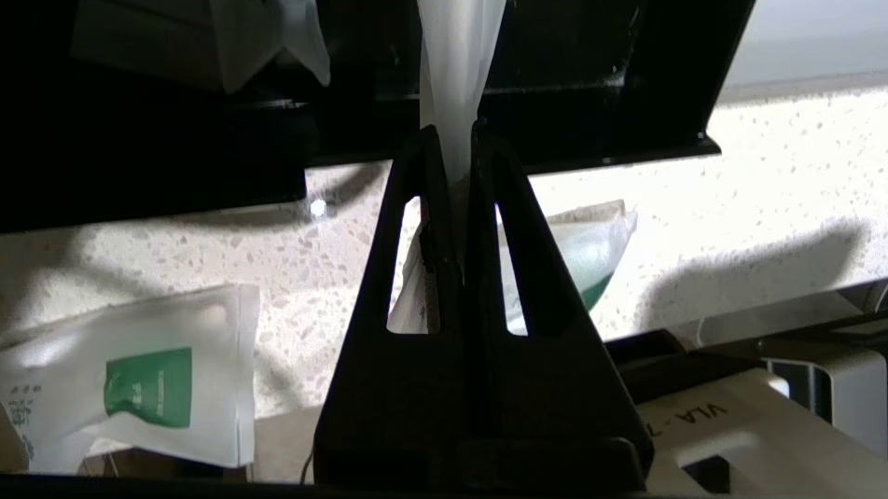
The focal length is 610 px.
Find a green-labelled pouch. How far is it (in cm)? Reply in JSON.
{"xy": [146, 387], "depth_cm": 20.3}
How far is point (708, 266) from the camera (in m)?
0.302
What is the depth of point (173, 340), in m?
0.210
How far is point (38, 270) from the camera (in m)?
0.201
